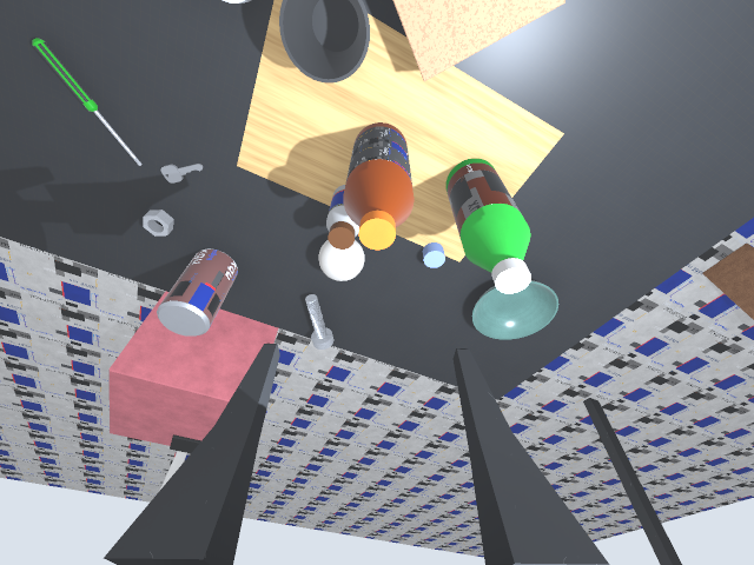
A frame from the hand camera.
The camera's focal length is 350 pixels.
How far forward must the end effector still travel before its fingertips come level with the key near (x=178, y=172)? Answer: 33.5cm.
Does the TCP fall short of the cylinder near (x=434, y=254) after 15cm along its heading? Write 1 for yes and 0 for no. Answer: 1
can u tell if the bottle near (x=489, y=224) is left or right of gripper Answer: Right.
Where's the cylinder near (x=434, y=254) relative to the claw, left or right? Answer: Right.
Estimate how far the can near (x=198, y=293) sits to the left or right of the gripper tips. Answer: 23.1cm left.
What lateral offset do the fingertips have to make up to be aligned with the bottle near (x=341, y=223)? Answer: 3.7cm left.
